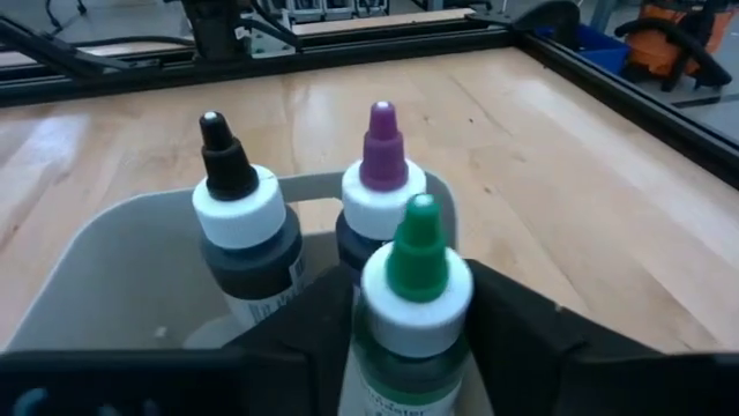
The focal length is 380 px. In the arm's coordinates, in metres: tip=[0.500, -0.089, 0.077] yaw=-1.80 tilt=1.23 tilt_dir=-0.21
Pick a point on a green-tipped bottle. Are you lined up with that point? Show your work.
Green-tipped bottle: pixel (412, 302)
Spot straight below the gripper: (404, 401)
Error right in the image ≈ -0.001 m
Error up in the image ≈ -0.020 m, ignoring height (the point only appears above the landing spot because of the viewpoint)
Image right, in the arm's axes = (cos(yaw), sin(yaw)) = (cos(-1.80), sin(-1.80)) = (-0.227, -0.974)
Image up, in the arm's axes = (-sin(yaw), cos(yaw)) = (0.974, -0.227)
Move = error right * image right + error up * image up = -0.001 * (-0.227, -0.974) + (-0.020) * (0.974, -0.227) = (-0.019, 0.006) m
Target = tip + move = (0.500, -0.089) + (-0.019, 0.006) = (0.481, -0.083) m
Length of the move = sqrt((-0.019)^2 + 0.006^2) = 0.01992 m
Lined up (within 0.02 m)? 0.01992 < 0.02, so yes
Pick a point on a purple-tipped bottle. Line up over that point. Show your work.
Purple-tipped bottle: pixel (379, 190)
Spot straight below the gripper: (404, 401)
Error right in the image ≈ -0.007 m
Error up in the image ≈ 0.019 m
Image right, in the arm's axes = (cos(yaw), sin(yaw)) = (cos(-1.80), sin(-1.80)) = (-0.227, -0.974)
Image up, in the arm's axes = (-sin(yaw), cos(yaw)) = (0.974, -0.227)
Move = error right * image right + error up * image up = -0.007 * (-0.227, -0.974) + 0.019 * (0.974, -0.227) = (0.020, 0.003) m
Target = tip + move = (0.500, -0.089) + (0.020, 0.003) = (0.520, -0.086) m
Length of the move = sqrt(0.020^2 + 0.003^2) = 0.02022 m
Lined up before moving (within 0.02 m)? 0.02022 >= 0.02, so no
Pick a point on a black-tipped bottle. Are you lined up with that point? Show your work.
Black-tipped bottle: pixel (240, 231)
Spot straight below the gripper: (404, 401)
Error right in the image ≈ -0.050 m
Error up in the image ≈ 0.011 m
Image right, in the arm's axes = (cos(yaw), sin(yaw)) = (cos(-1.80), sin(-1.80)) = (-0.227, -0.974)
Image up, in the arm's axes = (-sin(yaw), cos(yaw)) = (0.974, -0.227)
Move = error right * image right + error up * image up = -0.050 * (-0.227, -0.974) + 0.011 * (0.974, -0.227) = (0.022, 0.046) m
Target = tip + move = (0.500, -0.089) + (0.022, 0.046) = (0.522, -0.043) m
Length of the move = sqrt(0.022^2 + 0.046^2) = 0.051 m
Lined up (within 0.02 m)? 0.051 >= 0.02, so no
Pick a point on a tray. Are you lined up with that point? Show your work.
Tray: pixel (80, 260)
Spot straight below the gripper: (404, 401)
Error right in the image ≈ -0.110 m
Error up in the image ≈ 0.012 m
Image right, in the arm's axes = (cos(yaw), sin(yaw)) = (cos(-1.80), sin(-1.80)) = (-0.227, -0.974)
Image up, in the arm's axes = (-sin(yaw), cos(yaw)) = (0.974, -0.227)
Move = error right * image right + error up * image up = -0.110 * (-0.227, -0.974) + 0.012 * (0.974, -0.227) = (0.037, 0.104) m
Target = tip + move = (0.500, -0.089) + (0.037, 0.104) = (0.537, 0.015) m
Length of the move = sqrt(0.037^2 + 0.104^2) = 0.110 m
Lined up (within 0.02 m)? 0.110 >= 0.02, so no
